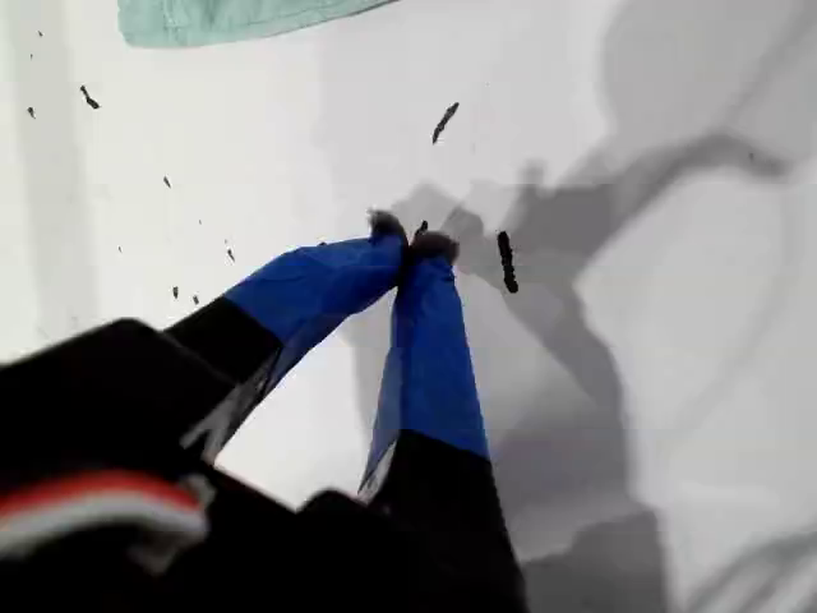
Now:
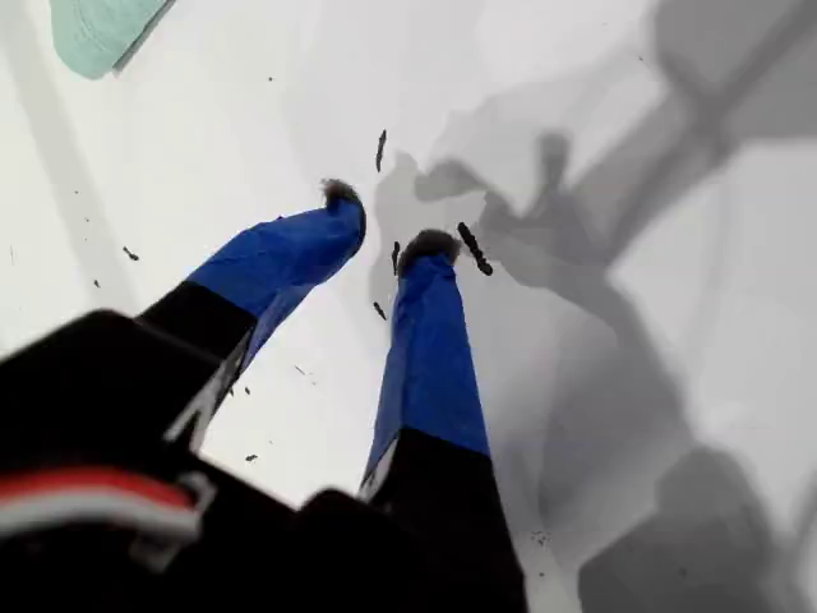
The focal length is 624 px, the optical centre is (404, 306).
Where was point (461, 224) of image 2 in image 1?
[503, 233]
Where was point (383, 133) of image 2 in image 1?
[454, 106]
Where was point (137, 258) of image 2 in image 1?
[94, 105]
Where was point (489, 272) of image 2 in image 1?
[513, 290]
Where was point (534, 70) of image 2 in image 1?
[643, 120]
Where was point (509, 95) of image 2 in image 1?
[607, 131]
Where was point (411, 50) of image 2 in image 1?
[521, 34]
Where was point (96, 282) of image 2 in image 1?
[29, 109]
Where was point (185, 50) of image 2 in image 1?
out of view
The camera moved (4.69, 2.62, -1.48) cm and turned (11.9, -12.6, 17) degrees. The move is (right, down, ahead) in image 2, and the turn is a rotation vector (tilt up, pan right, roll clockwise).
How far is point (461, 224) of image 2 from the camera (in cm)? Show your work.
Same point in image 1: (503, 233)
Lens distortion: small
Corrected for the turn = (503, 233) rotated by (-11.9, 12.6, -17) degrees = (640, 313)
Shift in x = 640 - 461 = 179 px
Pixels from centre = 640 - 404 = 236 px
Depth = (focal length · move right - pixels from centre · move ahead) / shift = (624 · 4.69 - 236 · (-1.48)) / 179 = (2926.56 - (-349.28)) / 179 = 3275.84 / 179 = 18.3 cm
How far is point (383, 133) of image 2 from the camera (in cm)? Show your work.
Same point in image 1: (454, 106)
Lens distortion: small
Corrected for the turn = (454, 106) rotated by (-11.9, 12.6, -17) degrees = (547, 211)
Shift in x = 547 - 383 = 164 px
Pixels from centre = 547 - 404 = 143 px
Depth = (focal length · move right - pixels from centre · move ahead) / shift = (624 · 4.69 - 143 · (-1.48)) / 164 = (2926.56 - (-211.64)) / 164 = 3138.2 / 164 = 19.1 cm
